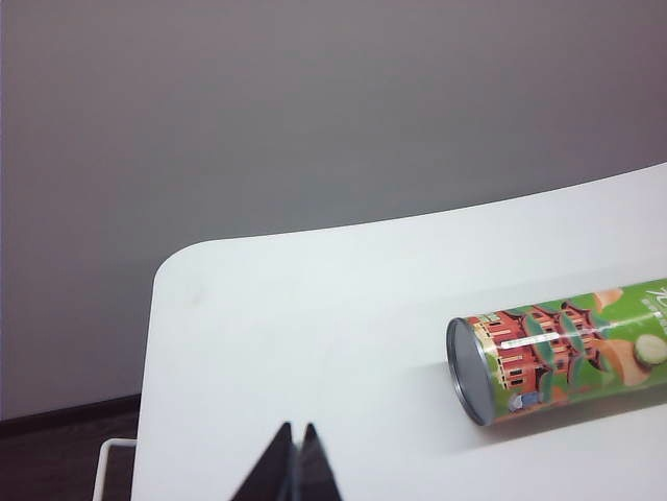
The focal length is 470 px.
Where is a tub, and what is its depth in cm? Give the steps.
Position in the image: (569, 350)
Opposite edges: (553, 301), (573, 403)
Apparent size = √((573 - 553)² + (403 - 301)²) = 104 px
Physical size ≈ 6.0 cm
Depth = focal length · physical size / apparent size = 470 · 6.0 / 104 = 27.1 cm
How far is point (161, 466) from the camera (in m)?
0.298
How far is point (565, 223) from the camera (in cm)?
46.0
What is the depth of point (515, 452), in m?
0.289
